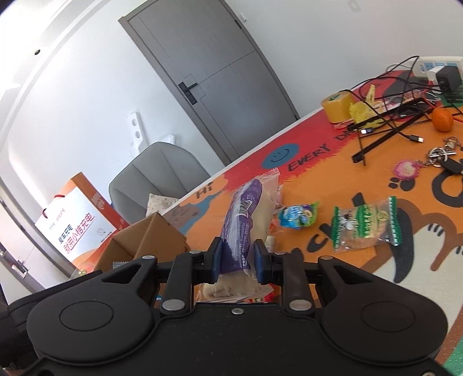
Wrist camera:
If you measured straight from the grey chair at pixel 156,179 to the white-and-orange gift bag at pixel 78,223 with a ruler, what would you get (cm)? 58 centimetres
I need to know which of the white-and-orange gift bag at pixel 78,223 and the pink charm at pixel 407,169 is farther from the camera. the white-and-orange gift bag
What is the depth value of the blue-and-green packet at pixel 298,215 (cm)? 27 centimetres
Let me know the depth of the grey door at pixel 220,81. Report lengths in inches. 68 inches
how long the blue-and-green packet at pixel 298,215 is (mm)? 51 millimetres
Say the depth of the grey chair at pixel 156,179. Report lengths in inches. 40 inches
